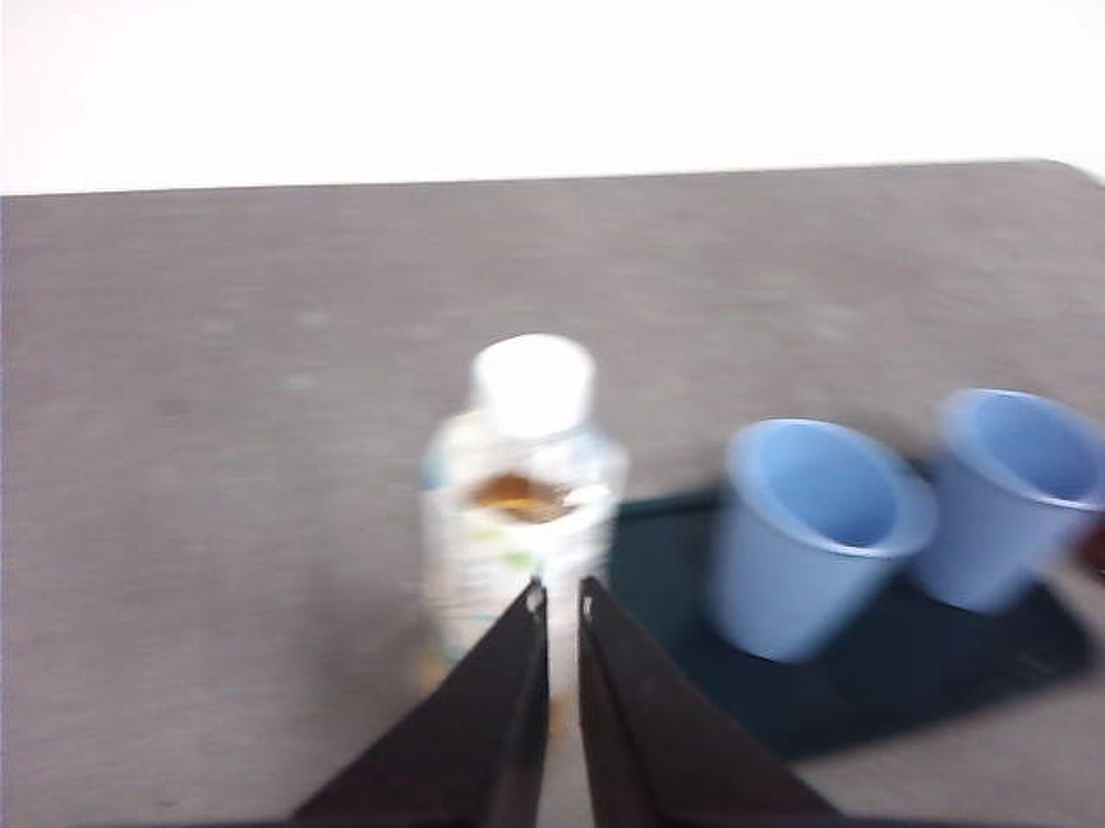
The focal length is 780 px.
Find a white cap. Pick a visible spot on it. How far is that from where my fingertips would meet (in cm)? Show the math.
Where the fingertips would meet: pixel (571, 603), depth ≈ 12.3 cm
White cap: pixel (536, 378), depth ≈ 26.8 cm
Ahead = object depth − fingertip depth = 26.8 − 12.3 = 14.5 cm
Right of the fingertips ≈ -1.1 cm
Down from the fingertips ≈ -4.2 cm
Total distance = √(ahead² + right² + down²) = √(14.5² + (-1.1)² + (-4.2)²) = 15.1 cm
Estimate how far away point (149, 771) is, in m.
0.343
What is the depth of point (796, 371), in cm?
61.0
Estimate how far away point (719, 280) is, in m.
0.692
